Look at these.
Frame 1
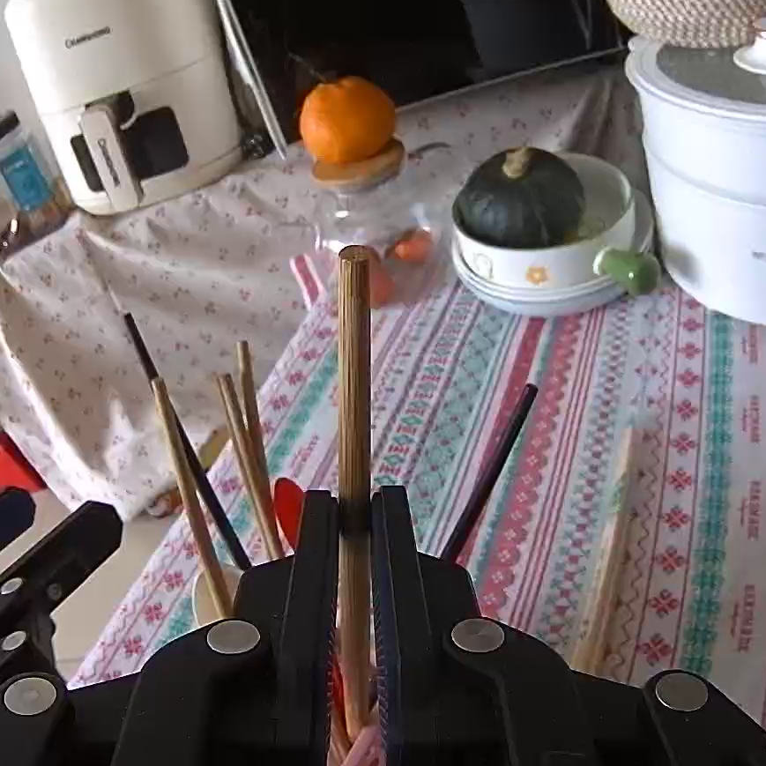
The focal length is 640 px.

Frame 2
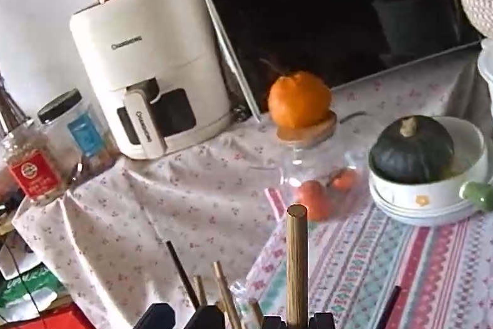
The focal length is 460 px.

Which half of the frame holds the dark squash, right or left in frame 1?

right

